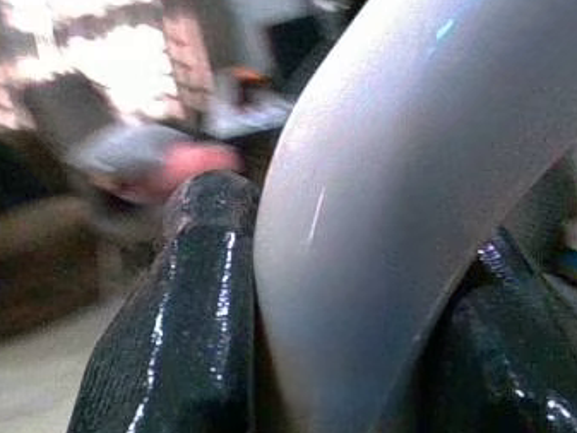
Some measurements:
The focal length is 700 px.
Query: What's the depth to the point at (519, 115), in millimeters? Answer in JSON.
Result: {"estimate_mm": 59}
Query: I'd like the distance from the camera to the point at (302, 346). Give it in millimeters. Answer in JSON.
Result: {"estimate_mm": 67}
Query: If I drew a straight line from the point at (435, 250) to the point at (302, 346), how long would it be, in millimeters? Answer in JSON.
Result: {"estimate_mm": 16}
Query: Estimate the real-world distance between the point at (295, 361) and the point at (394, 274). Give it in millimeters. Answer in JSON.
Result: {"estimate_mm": 13}
